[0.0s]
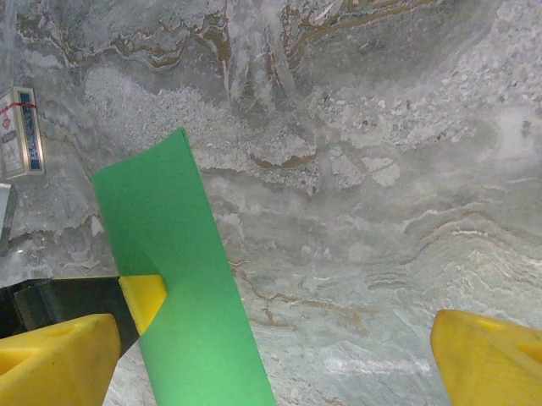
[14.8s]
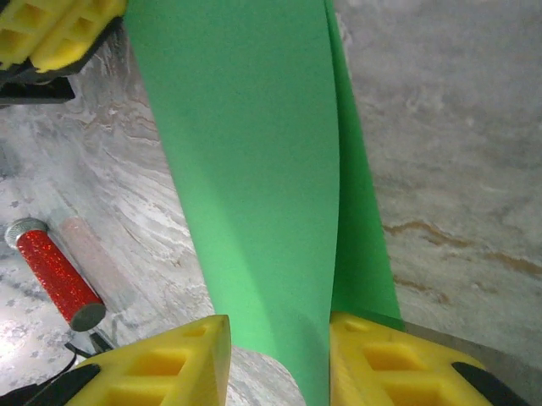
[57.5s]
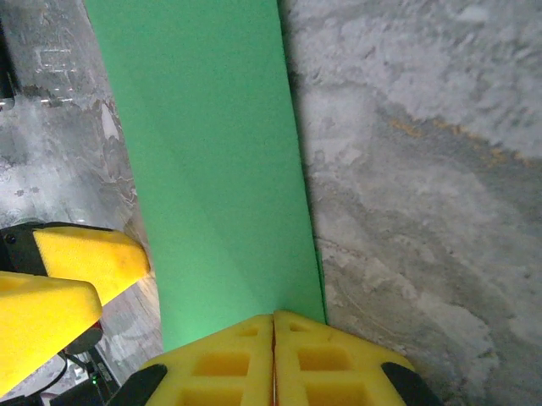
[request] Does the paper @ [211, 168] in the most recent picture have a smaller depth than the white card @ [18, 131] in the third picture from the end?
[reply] Yes.
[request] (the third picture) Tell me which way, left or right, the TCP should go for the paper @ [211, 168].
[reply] Left.
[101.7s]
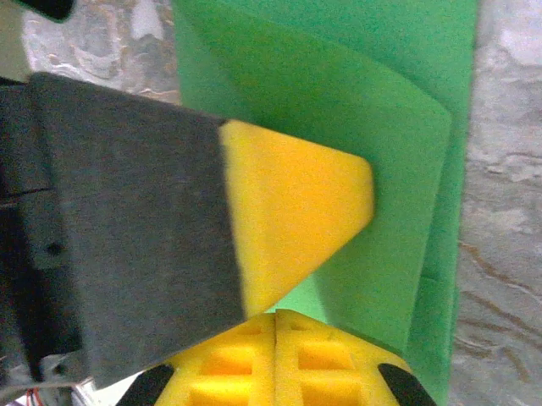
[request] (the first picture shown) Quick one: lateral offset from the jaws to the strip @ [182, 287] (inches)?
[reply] Left: 2.5 inches.
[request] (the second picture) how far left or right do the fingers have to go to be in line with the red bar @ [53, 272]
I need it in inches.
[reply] Left: 10.7 inches.
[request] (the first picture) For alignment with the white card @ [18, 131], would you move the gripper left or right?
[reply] Left.
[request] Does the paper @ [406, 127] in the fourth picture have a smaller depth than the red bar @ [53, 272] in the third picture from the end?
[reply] Yes.
